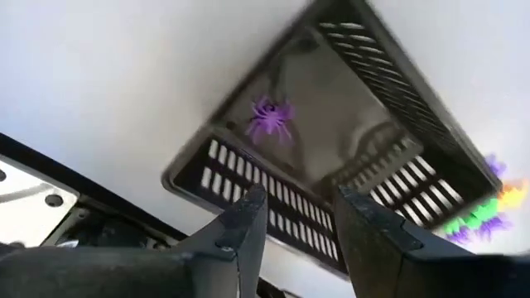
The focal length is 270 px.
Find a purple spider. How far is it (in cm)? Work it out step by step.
Pixel: (495, 223)
Endpoints: (478, 236), (503, 220)
Size in pixels = √((503 - 478)² + (236 - 220)²) = 30 px
Physical size ≈ 2.7 cm
Distance = focal length · physical size / size in pixels = 270 · 2.7 / 30 = 24.3 cm
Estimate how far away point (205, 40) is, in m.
0.133
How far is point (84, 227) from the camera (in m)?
0.169
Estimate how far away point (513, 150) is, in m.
0.209
